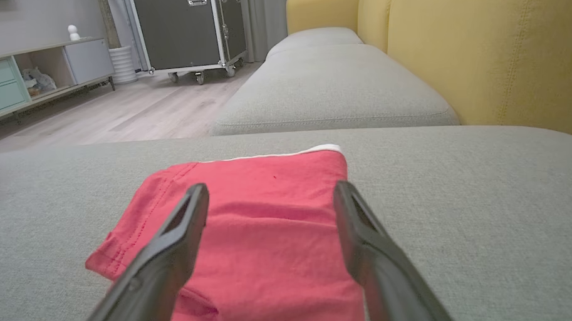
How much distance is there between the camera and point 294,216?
0.681ft

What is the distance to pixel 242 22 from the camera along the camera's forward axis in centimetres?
333.2

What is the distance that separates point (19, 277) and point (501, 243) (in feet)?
1.31

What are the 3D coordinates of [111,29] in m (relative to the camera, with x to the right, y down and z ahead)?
(-1.790, -1.356, 3.074)

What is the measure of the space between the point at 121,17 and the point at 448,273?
13.581 ft

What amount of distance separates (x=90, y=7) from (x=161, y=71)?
1211 mm

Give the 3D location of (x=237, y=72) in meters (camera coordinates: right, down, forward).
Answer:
(-0.498, -0.895, 3.128)

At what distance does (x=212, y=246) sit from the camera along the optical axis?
190mm

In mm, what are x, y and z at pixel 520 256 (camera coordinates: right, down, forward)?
(174, 72, 234)

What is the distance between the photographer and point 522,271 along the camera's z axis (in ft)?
0.73

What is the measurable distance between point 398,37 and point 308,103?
0.86 metres

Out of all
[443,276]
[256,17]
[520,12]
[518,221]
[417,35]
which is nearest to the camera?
[443,276]

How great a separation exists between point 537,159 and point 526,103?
282 millimetres

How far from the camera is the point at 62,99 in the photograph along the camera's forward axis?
109.15 inches

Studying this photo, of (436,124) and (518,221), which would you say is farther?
(436,124)

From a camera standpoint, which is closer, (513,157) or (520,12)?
(513,157)

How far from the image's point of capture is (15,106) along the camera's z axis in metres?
1.93

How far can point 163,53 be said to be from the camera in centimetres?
266.4

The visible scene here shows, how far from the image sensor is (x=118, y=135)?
171.6 cm

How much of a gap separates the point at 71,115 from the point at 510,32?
264.4cm

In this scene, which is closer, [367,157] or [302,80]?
[367,157]

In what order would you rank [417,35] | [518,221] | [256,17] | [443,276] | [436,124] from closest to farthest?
[443,276], [518,221], [436,124], [417,35], [256,17]

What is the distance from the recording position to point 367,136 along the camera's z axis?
1.460 ft
